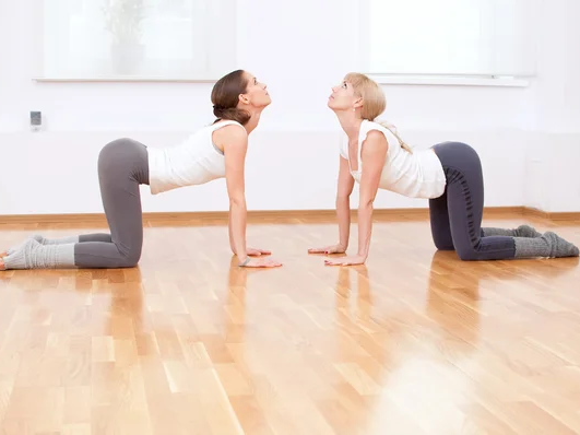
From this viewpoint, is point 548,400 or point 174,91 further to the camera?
point 174,91

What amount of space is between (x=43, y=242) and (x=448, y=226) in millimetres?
1989

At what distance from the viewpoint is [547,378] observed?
2.48m

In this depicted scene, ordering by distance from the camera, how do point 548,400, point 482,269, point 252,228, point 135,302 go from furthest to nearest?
point 252,228, point 482,269, point 135,302, point 548,400

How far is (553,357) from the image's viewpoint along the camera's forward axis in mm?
2705

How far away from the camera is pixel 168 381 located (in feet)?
7.96

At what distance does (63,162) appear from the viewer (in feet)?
19.5

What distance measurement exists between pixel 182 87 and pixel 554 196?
258 centimetres

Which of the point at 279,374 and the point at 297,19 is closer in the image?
the point at 279,374

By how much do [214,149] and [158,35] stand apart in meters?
2.14

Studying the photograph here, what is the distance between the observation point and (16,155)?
589 centimetres

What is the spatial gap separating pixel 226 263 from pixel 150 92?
2123 mm

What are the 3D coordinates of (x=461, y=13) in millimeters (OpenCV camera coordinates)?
(1178, -1400, 6404)

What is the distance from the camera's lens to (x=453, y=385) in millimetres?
2406

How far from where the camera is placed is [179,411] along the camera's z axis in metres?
2.19

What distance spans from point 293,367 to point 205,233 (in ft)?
9.60

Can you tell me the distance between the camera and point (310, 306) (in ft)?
11.1

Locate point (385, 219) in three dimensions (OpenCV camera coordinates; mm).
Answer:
(632, 11, 6200)

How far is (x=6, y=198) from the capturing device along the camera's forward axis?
5916mm

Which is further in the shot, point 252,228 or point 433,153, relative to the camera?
point 252,228

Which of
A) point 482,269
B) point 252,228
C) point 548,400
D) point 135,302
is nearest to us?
point 548,400

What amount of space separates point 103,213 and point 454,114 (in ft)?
8.28

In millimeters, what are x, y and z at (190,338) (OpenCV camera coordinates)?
(-310, 376, 2910)
